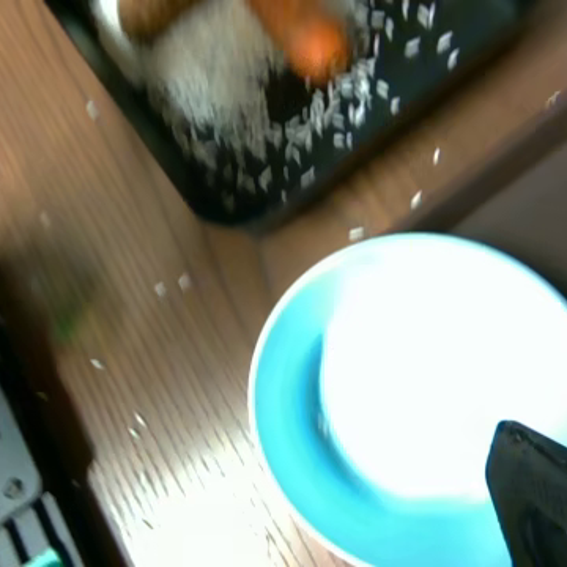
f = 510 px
Within the camera frame, is the carrot at column 304, row 30 situated up or down from the light-blue bowl at column 378, row 529?
=> up
Moving 11 inches along the pointing direction, do the gripper's fingertips overshoot the carrot at column 304, row 30? True or false?
=> True
Would advancing the gripper 4 inches along its pointing direction leave the fingertips short of the point level with the light-blue bowl at column 378, row 529? True or false?
=> False
